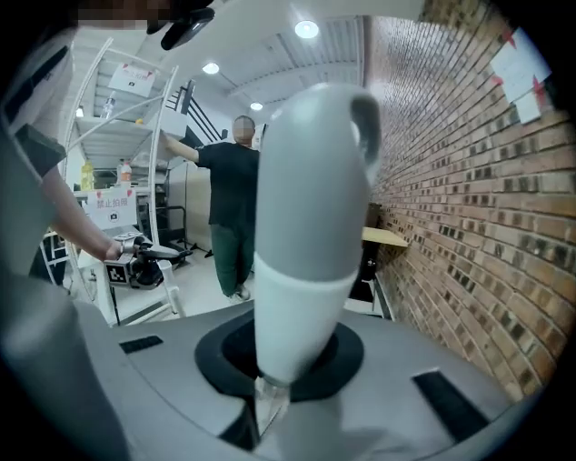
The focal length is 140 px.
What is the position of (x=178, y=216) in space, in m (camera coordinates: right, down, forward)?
(-2.241, -0.277, 2.352)

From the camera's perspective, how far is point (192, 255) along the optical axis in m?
1.97

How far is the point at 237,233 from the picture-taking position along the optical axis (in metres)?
1.00

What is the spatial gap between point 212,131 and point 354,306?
5429 mm

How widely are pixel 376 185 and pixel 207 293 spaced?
3.18 metres

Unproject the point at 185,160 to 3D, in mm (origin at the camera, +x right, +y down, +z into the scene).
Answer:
(-1984, -1367, 2115)

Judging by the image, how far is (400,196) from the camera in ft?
4.17

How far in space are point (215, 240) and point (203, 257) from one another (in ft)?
4.43

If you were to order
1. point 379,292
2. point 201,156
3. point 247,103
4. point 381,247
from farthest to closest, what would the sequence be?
point 247,103 → point 381,247 → point 379,292 → point 201,156

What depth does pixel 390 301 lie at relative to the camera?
42.15 inches

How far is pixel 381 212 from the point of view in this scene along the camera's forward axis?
1942mm

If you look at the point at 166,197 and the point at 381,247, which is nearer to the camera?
the point at 381,247

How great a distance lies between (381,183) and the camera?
6.760 ft

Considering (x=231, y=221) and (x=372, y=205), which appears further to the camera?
(x=372, y=205)

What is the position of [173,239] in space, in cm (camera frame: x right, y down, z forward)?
(-152.8, 12.6, 151.7)

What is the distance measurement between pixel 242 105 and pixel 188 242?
18.786 ft

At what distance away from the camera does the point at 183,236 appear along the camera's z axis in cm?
163.3

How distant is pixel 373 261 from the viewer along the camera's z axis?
179.8 cm

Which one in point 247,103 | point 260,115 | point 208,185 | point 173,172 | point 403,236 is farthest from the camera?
point 260,115

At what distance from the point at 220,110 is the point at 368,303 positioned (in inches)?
245.13

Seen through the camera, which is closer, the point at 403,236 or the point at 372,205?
the point at 403,236

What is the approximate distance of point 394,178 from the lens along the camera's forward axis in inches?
56.63

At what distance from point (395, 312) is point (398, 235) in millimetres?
753
